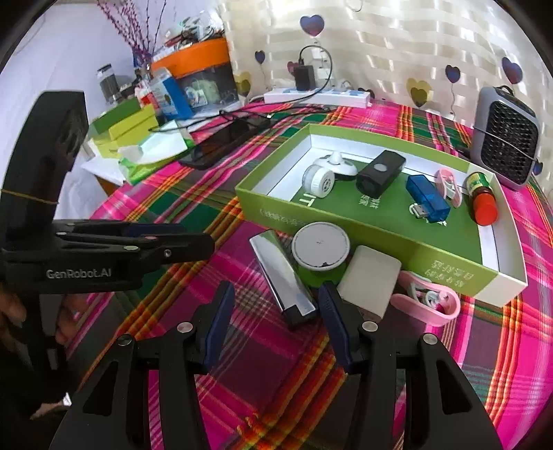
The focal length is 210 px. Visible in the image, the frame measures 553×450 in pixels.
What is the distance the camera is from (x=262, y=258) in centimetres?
14.7

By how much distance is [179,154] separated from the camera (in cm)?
30.6

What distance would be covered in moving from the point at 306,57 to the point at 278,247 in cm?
54.4

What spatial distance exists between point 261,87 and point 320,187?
1.729 feet

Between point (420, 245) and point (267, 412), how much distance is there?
0.128 m

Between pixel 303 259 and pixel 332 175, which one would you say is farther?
pixel 332 175

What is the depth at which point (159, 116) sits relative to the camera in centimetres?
54.1

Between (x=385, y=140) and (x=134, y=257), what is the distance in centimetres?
24.4

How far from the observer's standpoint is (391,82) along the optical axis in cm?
35.6

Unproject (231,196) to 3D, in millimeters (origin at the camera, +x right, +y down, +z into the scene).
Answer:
(-45, -37, 215)

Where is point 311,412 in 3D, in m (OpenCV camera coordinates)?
(0.020, 0.098, 0.083)

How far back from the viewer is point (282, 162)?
0.687 feet

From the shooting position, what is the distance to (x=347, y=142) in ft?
0.737

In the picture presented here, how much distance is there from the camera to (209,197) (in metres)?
0.222

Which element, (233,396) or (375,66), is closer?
(233,396)

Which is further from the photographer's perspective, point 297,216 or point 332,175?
point 332,175

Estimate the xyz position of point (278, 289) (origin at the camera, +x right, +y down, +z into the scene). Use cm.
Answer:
(0.2, 3.6, 12.9)

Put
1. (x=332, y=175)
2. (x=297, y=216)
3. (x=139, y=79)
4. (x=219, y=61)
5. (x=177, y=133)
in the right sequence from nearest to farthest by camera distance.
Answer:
(x=297, y=216) → (x=332, y=175) → (x=177, y=133) → (x=219, y=61) → (x=139, y=79)

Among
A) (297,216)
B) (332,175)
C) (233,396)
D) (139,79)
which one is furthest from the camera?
(139,79)

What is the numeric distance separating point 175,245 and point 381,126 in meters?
0.347

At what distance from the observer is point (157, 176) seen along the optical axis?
11.55 inches

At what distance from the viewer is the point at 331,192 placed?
19.2cm

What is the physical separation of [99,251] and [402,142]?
0.264 meters
